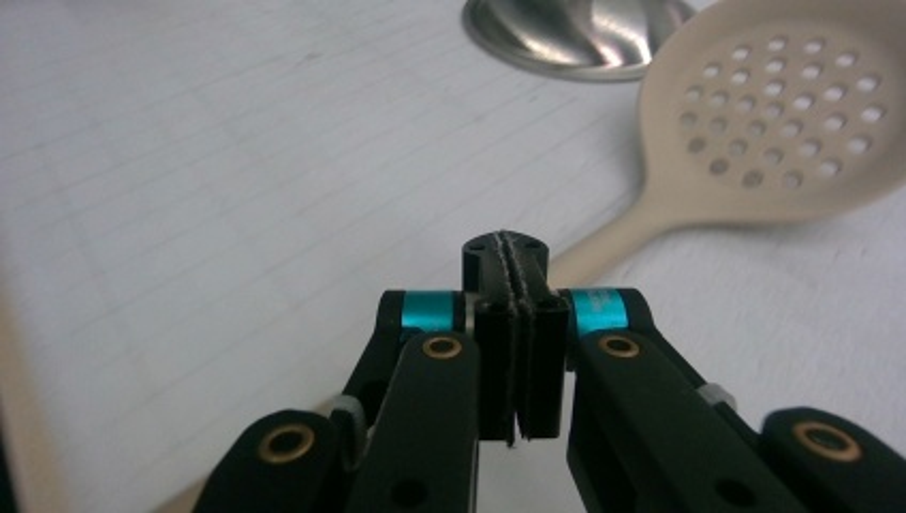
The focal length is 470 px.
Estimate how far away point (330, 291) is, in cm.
16.0
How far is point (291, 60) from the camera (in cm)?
25.9
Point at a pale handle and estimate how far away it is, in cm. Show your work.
Location: (618, 240)
Opposite edges: (595, 230), (616, 262)
Size in the image = √((616 - 595)² + (262 - 230)²) = 38 px
Actual size ≈ 1.5 cm
Distance = focal length · actual size / size in the image = 470 · 1.5 / 38 = 18.6 cm
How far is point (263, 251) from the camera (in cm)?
17.2
